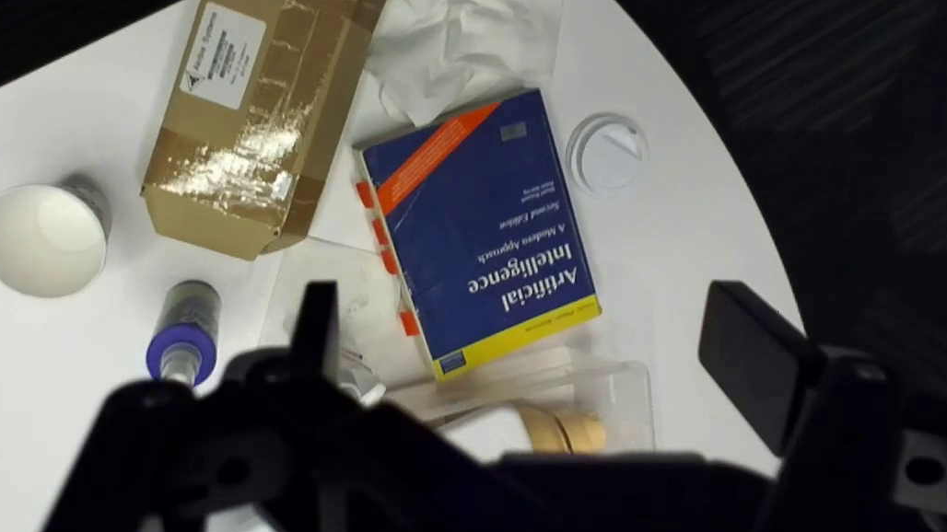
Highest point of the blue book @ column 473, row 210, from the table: 5 centimetres
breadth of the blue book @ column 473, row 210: 19 centimetres
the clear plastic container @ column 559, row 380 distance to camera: 73 centimetres
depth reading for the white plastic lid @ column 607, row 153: 70 centimetres
